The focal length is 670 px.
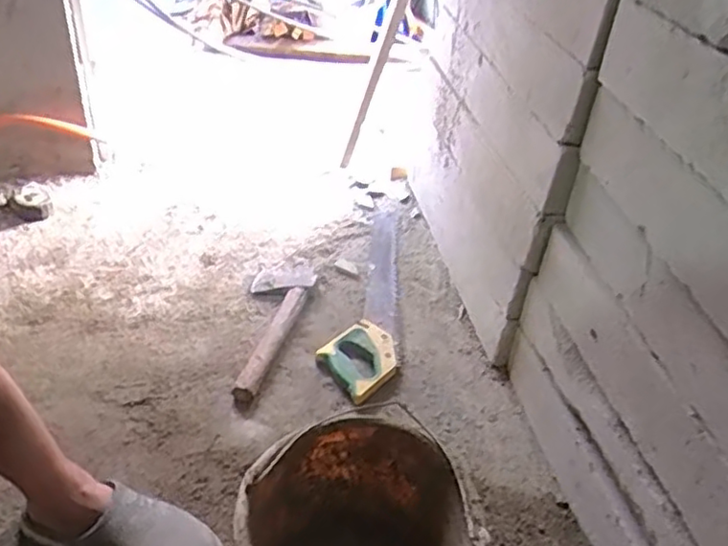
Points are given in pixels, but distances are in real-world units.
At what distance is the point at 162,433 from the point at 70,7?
857mm

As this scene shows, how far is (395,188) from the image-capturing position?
1.58 m

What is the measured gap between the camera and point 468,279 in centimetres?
125.2

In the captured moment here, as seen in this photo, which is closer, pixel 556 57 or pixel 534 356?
pixel 556 57

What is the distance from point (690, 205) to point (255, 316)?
72.3 cm

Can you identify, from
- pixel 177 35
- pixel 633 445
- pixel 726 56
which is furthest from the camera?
pixel 177 35

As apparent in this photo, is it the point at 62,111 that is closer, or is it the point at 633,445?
the point at 633,445

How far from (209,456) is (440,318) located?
0.48 metres

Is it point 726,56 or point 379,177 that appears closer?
point 726,56

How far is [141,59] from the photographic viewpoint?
6.645ft

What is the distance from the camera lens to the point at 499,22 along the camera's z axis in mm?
1015

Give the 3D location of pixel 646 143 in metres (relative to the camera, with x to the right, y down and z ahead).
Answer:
(0.297, -0.137, 0.707)

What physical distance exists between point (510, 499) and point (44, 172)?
115.3 centimetres

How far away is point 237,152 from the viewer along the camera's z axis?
1.87 m

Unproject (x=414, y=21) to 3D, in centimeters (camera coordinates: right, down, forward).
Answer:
(15.7, -78.3, 209.1)

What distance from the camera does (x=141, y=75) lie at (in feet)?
6.63

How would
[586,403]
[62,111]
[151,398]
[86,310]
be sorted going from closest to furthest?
[586,403] → [151,398] → [86,310] → [62,111]

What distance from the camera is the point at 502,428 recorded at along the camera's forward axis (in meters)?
0.99

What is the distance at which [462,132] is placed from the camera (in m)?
1.16

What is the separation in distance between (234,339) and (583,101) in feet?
2.11

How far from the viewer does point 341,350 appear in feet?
3.52

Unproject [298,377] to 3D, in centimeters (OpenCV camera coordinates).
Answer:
(-10.2, 16.4, 104.8)

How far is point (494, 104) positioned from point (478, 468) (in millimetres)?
547
